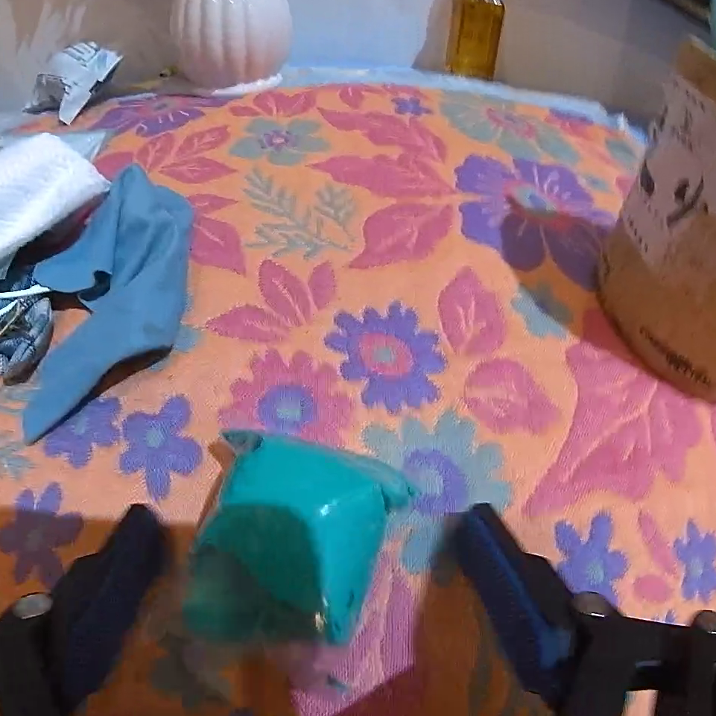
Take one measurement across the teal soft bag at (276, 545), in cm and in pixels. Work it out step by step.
True size ~ 3.9 cm
Edges: (202, 525), (372, 572)
Size in the image = sqrt((372 - 202)**2 + (572 - 525)**2) = 176 px
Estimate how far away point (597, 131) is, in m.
0.270
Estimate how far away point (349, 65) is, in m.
0.351
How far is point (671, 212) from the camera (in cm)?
11.2
